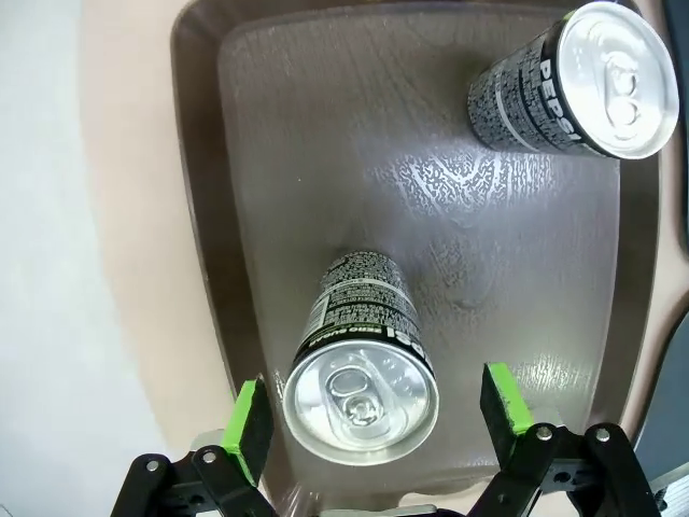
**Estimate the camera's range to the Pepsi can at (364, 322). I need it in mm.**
The camera is separated from the Pepsi can at (364, 322) by 129 millimeters.

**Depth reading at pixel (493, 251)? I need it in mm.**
The distance between the lens and pixel (493, 251) is 226 millimeters.

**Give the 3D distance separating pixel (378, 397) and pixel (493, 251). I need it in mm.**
The segment joining pixel (378, 397) and pixel (493, 251) has a length of 141 millimeters.

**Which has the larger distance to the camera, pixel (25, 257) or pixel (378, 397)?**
Of the pair pixel (25, 257) and pixel (378, 397), the one farther out is pixel (25, 257).

